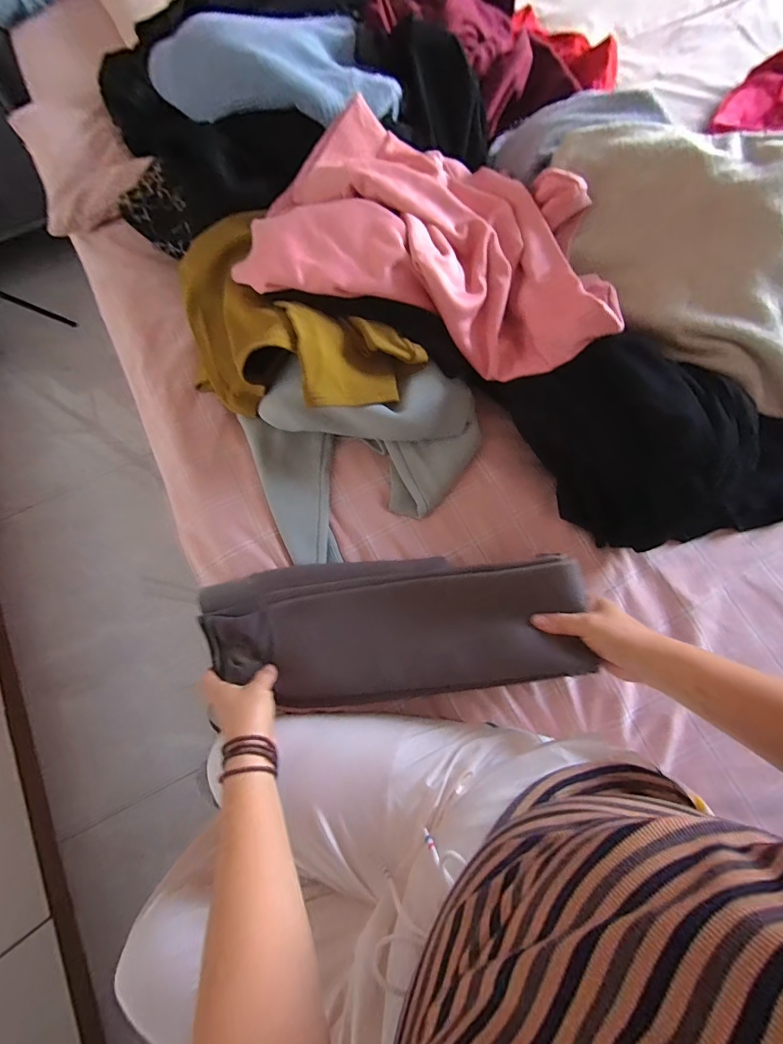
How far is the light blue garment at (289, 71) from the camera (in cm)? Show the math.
Edge pixels: (147, 72), (397, 81)
Actual span ~ 34.0 cm
Span in the image = sqrt((397 - 147)**2 + (81 - 72)**2) = 250 px
Focal length ~ 420 px
Distance from the camera = focal length * actual span / span in the image = 420 * 34.0 / 250 = 57.1 cm
